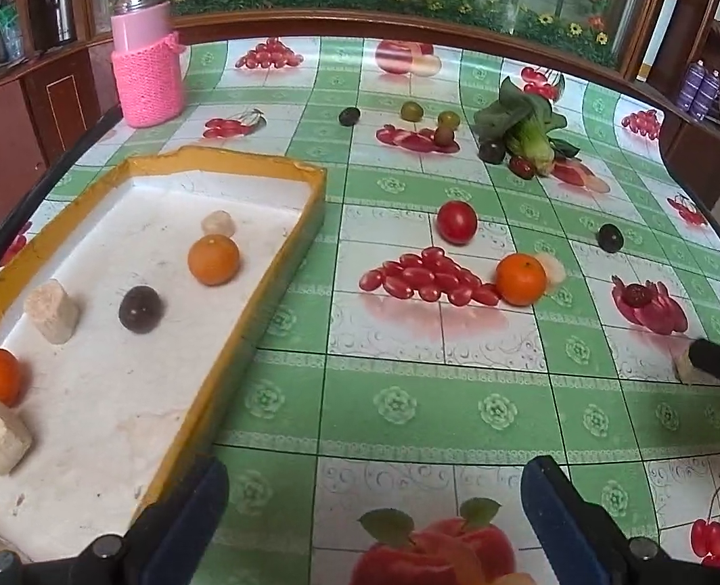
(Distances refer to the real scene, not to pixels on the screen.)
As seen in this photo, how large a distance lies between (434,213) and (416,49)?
327mm

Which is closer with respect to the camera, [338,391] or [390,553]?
[390,553]

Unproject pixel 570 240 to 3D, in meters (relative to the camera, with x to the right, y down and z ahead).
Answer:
(0.181, -0.050, 0.327)

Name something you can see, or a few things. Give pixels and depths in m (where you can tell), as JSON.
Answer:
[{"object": "yellow-rimmed white tray", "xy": [258, 280]}, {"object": "tomato", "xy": [456, 220], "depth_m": 0.286}, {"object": "pink knitted jar", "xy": [147, 77], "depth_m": 0.364}, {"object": "dark plum", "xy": [610, 237], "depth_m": 0.318}]

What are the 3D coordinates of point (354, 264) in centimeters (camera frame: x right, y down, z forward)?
(-0.4, -1.9, 27.7)

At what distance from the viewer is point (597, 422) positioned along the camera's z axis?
211mm

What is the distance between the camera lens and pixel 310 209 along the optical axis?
25.1 centimetres

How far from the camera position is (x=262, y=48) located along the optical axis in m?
0.507

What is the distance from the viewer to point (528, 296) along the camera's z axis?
253mm

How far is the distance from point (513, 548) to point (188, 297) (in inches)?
9.09

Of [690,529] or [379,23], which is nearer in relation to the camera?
[690,529]

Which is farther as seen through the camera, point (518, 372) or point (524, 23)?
point (524, 23)

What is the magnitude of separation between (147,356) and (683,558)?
13.31 inches

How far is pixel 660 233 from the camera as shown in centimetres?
37.0

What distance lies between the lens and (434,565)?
0.502ft

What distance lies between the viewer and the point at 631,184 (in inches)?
17.26

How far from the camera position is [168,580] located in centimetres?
6.2

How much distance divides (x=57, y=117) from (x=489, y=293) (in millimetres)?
1484
